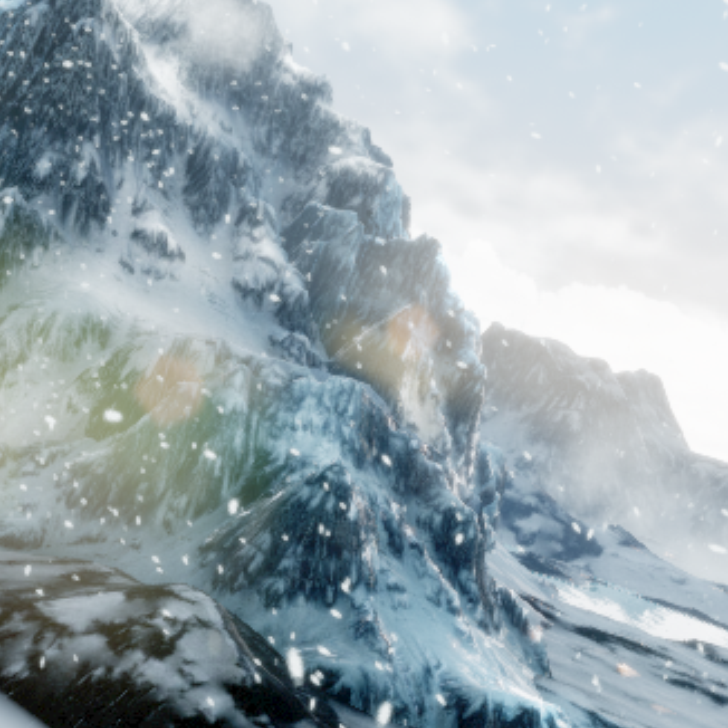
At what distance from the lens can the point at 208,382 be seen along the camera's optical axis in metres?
16.0

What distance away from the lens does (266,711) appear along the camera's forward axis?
8.07m

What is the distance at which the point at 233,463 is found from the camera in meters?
14.9

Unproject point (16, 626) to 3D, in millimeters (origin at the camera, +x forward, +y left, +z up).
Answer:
(8444, 4272, -3202)

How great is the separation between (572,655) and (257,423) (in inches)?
443

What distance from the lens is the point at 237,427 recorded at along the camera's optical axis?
15.4 meters

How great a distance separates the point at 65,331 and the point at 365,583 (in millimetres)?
10158

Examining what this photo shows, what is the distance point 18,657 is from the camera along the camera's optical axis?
8.03m

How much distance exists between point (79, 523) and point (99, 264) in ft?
42.6

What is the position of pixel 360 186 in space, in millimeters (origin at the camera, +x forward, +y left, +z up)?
(37913, 348, 9445)

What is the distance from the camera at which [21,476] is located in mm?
14115

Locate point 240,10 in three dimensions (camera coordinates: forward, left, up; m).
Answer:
(41.87, 7.54, 21.11)

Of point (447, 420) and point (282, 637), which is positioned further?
point (447, 420)

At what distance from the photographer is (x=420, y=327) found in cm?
3497

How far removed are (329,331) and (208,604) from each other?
925 inches

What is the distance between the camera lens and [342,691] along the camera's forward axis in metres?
10.4

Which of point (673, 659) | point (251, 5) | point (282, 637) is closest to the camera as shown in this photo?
point (282, 637)

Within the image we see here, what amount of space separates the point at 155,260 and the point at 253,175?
426 inches

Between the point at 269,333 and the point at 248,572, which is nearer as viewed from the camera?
the point at 248,572

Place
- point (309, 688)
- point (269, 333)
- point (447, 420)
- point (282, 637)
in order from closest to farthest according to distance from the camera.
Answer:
point (309, 688) < point (282, 637) < point (269, 333) < point (447, 420)

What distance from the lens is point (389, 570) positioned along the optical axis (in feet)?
46.9

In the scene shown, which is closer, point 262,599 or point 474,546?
point 262,599

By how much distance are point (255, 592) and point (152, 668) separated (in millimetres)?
4260
